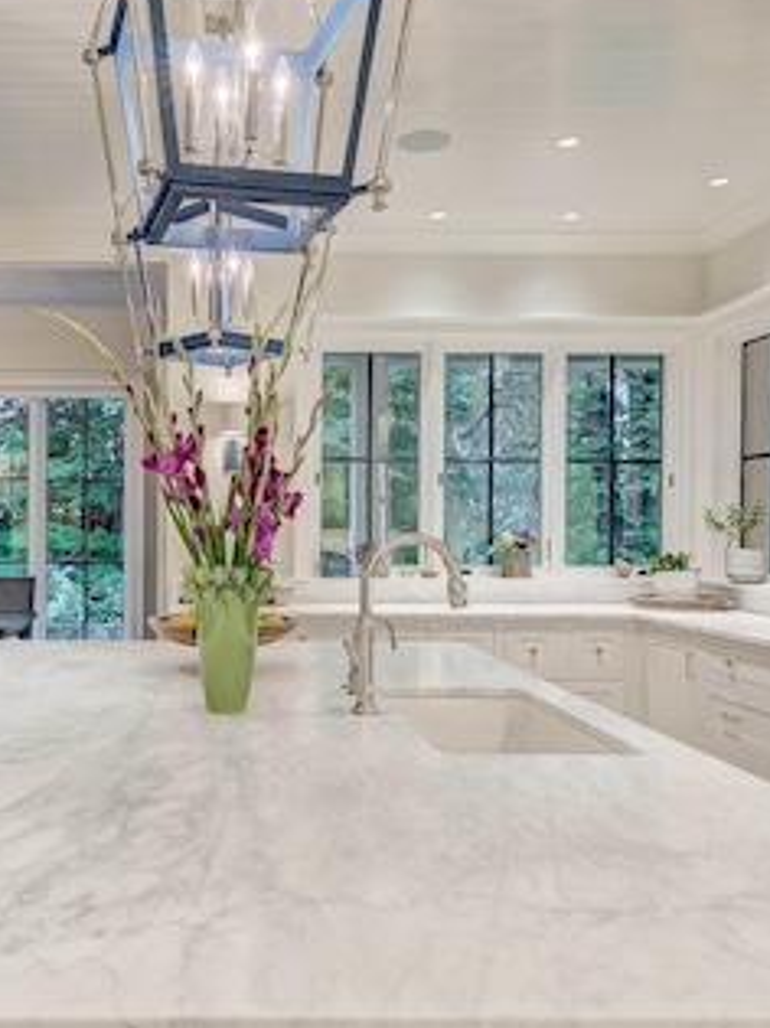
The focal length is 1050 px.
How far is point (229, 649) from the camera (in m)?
1.95
